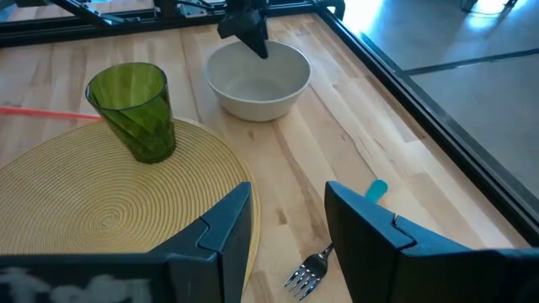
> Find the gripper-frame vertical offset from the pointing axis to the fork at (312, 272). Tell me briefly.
Should be 17.5 cm down.
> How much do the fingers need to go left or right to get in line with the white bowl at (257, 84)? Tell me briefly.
Best guess: 3.2 cm left.
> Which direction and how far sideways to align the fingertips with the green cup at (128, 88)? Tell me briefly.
Just about 19.4 cm left.
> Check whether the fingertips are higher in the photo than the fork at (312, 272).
Yes.
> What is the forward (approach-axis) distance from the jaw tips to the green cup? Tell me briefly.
Close to 26.6 cm.
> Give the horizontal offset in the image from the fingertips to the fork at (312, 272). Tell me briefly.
For the fork at (312, 272): 3.7 cm right.
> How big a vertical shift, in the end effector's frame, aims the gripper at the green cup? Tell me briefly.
Approximately 0.5 cm up.
